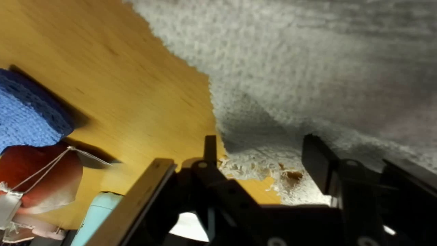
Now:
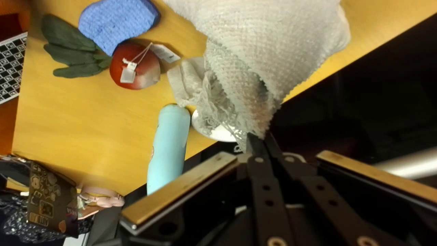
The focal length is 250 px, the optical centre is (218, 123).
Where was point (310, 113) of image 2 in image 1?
hidden
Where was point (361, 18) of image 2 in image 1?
hidden
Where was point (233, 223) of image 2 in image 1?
on the gripper
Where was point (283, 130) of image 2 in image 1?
hidden
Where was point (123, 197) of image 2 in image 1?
[64, 231]
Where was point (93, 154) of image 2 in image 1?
hidden
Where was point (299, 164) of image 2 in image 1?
on the gripper
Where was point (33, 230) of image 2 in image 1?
out of view
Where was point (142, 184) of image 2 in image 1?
hidden
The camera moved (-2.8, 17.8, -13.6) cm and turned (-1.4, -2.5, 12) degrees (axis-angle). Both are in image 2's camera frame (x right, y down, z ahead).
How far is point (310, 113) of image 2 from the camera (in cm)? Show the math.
In image 1: hidden, so can't triangulate
Estimated depth ≈ 125.1 cm
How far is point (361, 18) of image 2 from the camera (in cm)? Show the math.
In image 1: hidden, so can't triangulate
Estimated depth ≈ 36.2 cm
